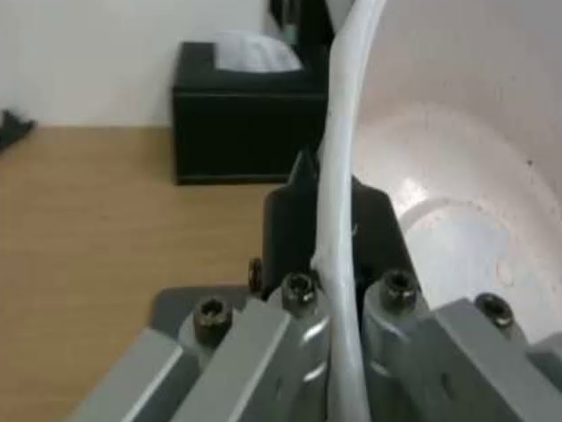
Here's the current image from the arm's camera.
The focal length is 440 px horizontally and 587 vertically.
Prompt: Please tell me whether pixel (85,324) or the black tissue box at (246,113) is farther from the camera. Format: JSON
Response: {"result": "black tissue box at (246,113)"}

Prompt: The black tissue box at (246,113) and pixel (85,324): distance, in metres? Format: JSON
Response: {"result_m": 0.223}

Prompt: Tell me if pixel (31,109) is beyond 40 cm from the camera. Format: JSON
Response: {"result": true}

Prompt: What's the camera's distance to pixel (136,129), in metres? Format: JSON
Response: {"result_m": 0.590}

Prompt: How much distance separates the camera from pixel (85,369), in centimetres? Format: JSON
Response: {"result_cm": 33.9}

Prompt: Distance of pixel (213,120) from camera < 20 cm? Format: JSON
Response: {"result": false}

